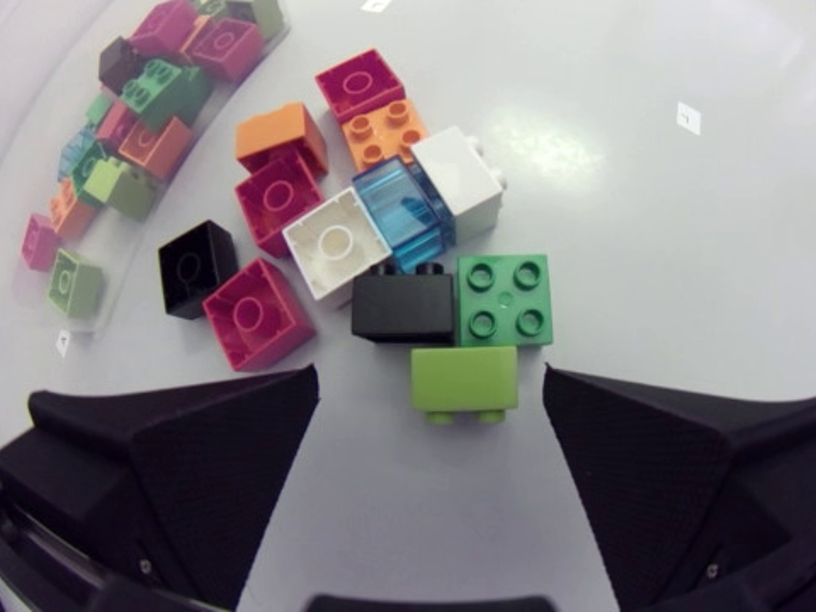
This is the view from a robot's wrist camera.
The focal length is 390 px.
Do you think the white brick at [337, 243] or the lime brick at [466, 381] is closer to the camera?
the lime brick
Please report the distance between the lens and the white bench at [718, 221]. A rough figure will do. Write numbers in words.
six inches
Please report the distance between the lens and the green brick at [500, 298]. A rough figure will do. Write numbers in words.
five inches
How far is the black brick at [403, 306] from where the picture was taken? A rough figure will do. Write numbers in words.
five inches
